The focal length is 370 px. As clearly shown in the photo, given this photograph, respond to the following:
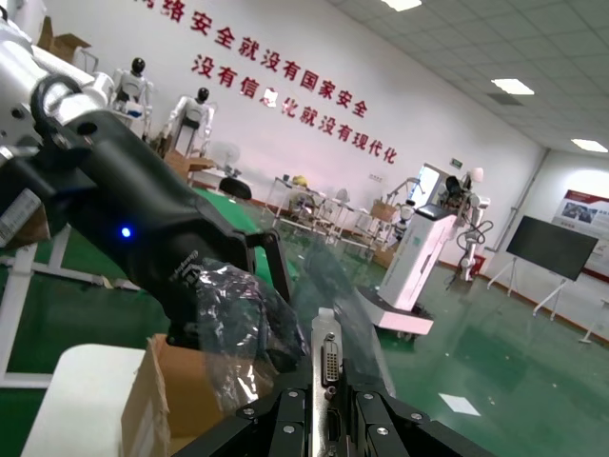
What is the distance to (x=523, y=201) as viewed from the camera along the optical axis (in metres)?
8.330

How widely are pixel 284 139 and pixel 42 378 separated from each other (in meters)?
5.799

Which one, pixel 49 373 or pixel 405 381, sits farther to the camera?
pixel 405 381

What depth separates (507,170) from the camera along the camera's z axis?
8404mm

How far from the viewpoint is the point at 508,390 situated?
320.3 centimetres

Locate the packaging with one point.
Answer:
[239,315]

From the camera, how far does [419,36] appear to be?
20.130ft

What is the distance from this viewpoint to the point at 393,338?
3.301 meters

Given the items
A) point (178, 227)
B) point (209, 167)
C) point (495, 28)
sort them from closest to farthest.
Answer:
point (178, 227)
point (209, 167)
point (495, 28)

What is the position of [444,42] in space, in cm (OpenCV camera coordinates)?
(222.6, -303.5, 594.8)

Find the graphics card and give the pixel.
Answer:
(325, 357)

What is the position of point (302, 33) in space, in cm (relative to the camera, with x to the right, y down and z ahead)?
(-7.5, -337.8, 635.0)

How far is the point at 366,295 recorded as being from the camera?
3.269 m

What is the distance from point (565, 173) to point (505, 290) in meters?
2.756

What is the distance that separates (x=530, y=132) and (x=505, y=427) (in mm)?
7331

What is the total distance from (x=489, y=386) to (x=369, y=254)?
355.0 centimetres

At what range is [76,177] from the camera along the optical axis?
206 millimetres

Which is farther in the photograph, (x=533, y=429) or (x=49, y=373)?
(x=533, y=429)

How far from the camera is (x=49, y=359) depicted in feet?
5.034
